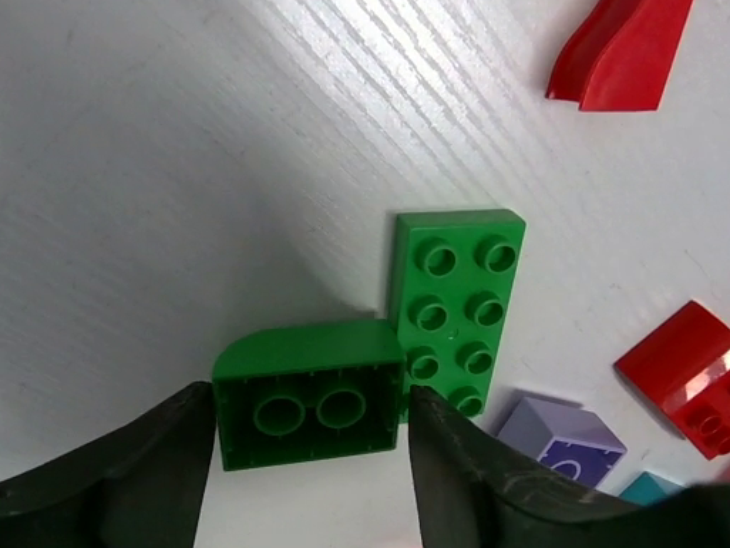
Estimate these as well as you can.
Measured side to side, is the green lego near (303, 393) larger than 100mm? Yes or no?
No
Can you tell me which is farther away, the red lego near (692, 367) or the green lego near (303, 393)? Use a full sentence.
Of the red lego near (692, 367) and the green lego near (303, 393), the camera is farther from the red lego.
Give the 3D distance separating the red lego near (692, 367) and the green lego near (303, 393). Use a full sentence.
A straight line from the red lego near (692, 367) to the green lego near (303, 393) would be 126mm long.
